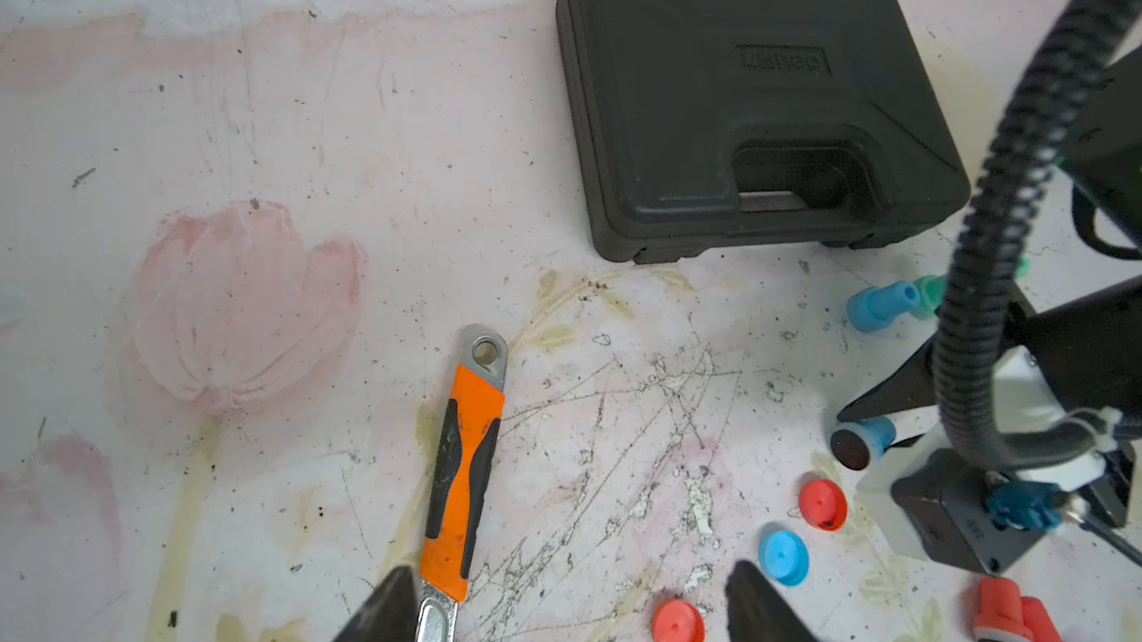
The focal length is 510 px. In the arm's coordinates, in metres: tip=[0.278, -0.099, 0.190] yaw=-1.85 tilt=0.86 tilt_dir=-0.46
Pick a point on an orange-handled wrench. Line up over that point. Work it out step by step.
Orange-handled wrench: pixel (463, 485)
Spot straight below the gripper: (503, 546)
Gap right in the image ~ -0.021 m
Gap up in the image ~ 0.026 m
Image right, in the arm's axes = (cos(yaw), sin(yaw)) = (cos(-1.85), sin(-1.85)) = (-0.276, -0.961)
Image up, in the arm's axes = (-sin(yaw), cos(yaw)) = (0.961, -0.276)
Move = gap right * image right + gap up * image up = -0.021 * (-0.276, -0.961) + 0.026 * (0.961, -0.276) = (0.031, 0.013) m
Target = tip + move = (0.278, -0.099) + (0.031, 0.013) = (0.309, -0.086) m
Length of the move = sqrt(0.031**2 + 0.013**2) = 0.034 m
Already lined up (within 0.02 m)? 0.034 >= 0.02, so no
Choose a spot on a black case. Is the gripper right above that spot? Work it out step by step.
Black case: pixel (737, 95)
Spot straight below the gripper: (503, 546)
Gap right in the image ~ 0.116 m
Gap up in the image ~ 0.222 m
Image right, in the arm's axes = (cos(yaw), sin(yaw)) = (cos(-1.85), sin(-1.85)) = (-0.276, -0.961)
Image up, in the arm's axes = (-sin(yaw), cos(yaw)) = (0.961, -0.276)
Move = gap right * image right + gap up * image up = 0.116 * (-0.276, -0.961) + 0.222 * (0.961, -0.276) = (0.181, -0.173) m
Target = tip + move = (0.278, -0.099) + (0.181, -0.173) = (0.459, -0.272) m
Length of the move = sqrt(0.181**2 + (-0.173)**2) = 0.250 m
Lined up (within 0.02 m)? 0.250 >= 0.02, so no
